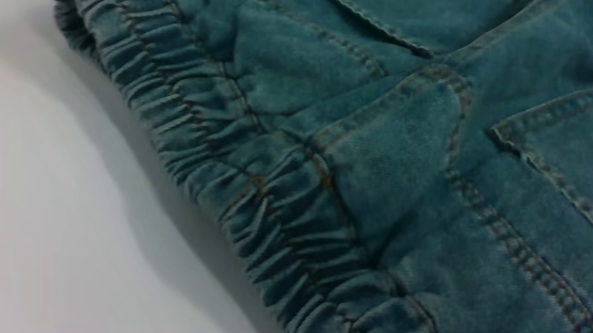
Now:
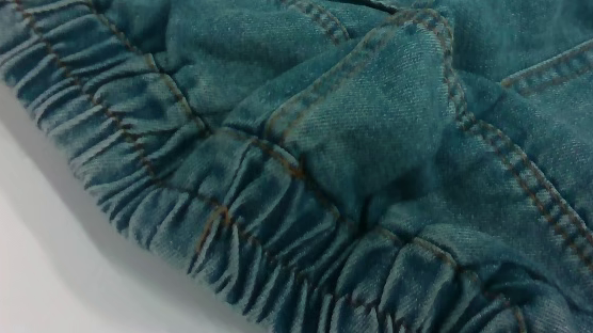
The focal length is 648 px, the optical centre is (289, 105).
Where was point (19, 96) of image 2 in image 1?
[117, 80]
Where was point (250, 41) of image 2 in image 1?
[298, 57]
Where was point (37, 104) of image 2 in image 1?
[130, 87]
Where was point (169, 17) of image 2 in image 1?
[236, 36]
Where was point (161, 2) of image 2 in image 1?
[230, 24]
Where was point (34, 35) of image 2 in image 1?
[133, 35]
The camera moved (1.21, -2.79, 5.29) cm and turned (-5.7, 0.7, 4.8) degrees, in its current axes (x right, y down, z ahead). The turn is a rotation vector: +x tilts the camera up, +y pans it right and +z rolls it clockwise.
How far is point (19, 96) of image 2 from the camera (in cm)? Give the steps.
Same point in image 1: (117, 80)
Lens distortion: small
Without the rotation = (117, 80) rotated by (5.7, -0.7, -4.8) degrees = (103, 30)
Parallax in x = 103 − 19 = 84 px
Pixels from centre = 103 − 289 = -186 px
Depth = (focal length × move right − pixels from centre × move ahead) ÷ parallax = (648 × 1.21 − (-186) × 5.29) ÷ 84 = (784.08 − (-983.94)) ÷ 84 = 1768.02 ÷ 84 = 21.0 cm
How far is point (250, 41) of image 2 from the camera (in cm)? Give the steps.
Same point in image 1: (298, 57)
Lens distortion: small
Without the rotation = (298, 57) rotated by (5.7, -0.7, -4.8) degrees = (283, -9)
Parallax in y = -9 − 41 = -50 px
Pixels from centre = -9 − 105 = -114 px
Depth = (focal length × move down − pixels from centre × move ahead) ÷ parallax = (648 × (-2.79) − (-114) × 5.29) ÷ (-50) = (-1807.92 − (-603.06)) ÷ (-50) = -1204.86 ÷ (-50) = 24.1 cm
